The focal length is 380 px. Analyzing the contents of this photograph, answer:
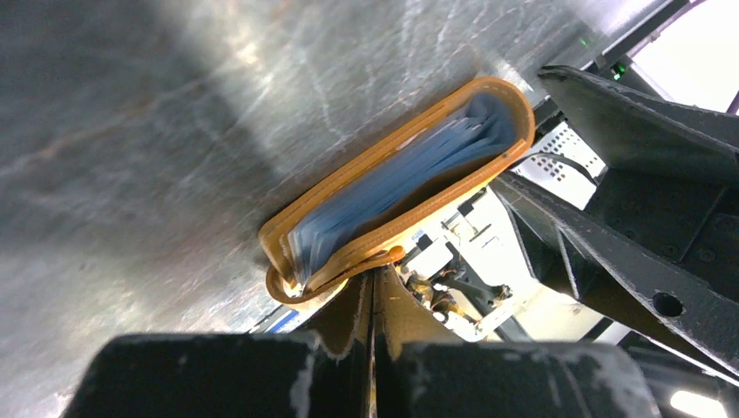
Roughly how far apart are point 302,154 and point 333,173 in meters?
0.02

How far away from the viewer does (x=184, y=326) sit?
0.375 feet

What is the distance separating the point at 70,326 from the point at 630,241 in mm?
166

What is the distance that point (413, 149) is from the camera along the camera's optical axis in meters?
0.10

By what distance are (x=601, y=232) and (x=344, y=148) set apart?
0.11 metres

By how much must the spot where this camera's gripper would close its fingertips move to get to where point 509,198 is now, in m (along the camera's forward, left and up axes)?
(0.013, -0.060, 0.024)

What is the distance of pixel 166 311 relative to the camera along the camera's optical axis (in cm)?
8.9

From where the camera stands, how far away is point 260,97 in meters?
0.04

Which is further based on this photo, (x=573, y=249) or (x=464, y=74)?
(x=573, y=249)

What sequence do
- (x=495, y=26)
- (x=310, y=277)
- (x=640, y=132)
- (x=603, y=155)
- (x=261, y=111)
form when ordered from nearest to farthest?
(x=261, y=111)
(x=495, y=26)
(x=310, y=277)
(x=640, y=132)
(x=603, y=155)

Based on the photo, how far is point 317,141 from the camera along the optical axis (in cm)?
6.7

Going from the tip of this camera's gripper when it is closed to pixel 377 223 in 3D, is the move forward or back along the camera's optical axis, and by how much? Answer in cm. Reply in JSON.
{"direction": "back", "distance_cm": 5.3}

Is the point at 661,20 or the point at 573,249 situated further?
the point at 661,20

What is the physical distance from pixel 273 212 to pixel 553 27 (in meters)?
0.10

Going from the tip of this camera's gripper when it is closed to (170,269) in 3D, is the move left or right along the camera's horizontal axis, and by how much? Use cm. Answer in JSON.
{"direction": "left", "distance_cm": 3.7}

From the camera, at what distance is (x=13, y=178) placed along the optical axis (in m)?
0.03

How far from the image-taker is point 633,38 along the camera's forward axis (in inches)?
11.77

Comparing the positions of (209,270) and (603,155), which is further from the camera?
(603,155)

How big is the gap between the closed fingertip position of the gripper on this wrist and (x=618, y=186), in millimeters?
135

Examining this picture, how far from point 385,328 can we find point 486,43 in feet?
0.22

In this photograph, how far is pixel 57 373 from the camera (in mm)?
75

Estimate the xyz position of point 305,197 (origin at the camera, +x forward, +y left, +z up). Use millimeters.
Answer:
(85, 16, 3)

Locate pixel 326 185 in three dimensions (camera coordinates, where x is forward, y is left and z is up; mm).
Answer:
(86, 11, 6)

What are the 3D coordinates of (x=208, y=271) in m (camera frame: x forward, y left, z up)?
(0.086, 0.038, -0.014)

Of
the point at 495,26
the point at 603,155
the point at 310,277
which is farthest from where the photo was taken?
the point at 603,155

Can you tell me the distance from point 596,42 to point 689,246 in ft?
0.40

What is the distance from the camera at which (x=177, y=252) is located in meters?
0.07
